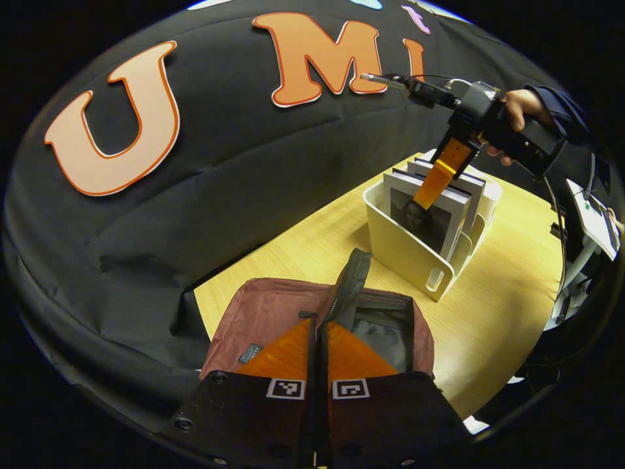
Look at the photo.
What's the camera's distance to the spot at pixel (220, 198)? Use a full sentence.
The camera is separated from the spot at pixel (220, 198) by 41.5 centimetres.
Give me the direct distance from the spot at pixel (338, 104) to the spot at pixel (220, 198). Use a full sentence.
The distance of the spot at pixel (338, 104) from the spot at pixel (220, 198) is about 37.3 centimetres.
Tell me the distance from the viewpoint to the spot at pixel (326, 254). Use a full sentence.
In this image, the depth of the spot at pixel (326, 254) is roughly 54.5 centimetres.
